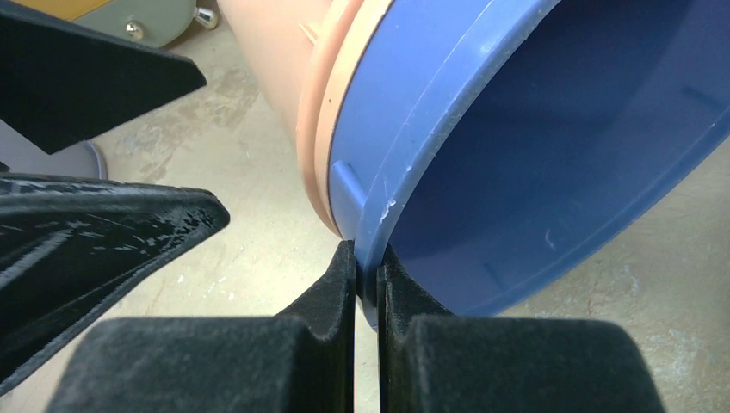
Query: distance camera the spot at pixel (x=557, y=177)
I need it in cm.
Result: 21.2
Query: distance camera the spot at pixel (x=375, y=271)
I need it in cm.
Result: 11.6
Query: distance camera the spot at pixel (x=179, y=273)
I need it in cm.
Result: 39.7
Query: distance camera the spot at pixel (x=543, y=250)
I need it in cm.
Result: 21.7
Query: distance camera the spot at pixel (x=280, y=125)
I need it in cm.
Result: 42.1
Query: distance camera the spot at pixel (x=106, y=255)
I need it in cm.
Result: 9.5
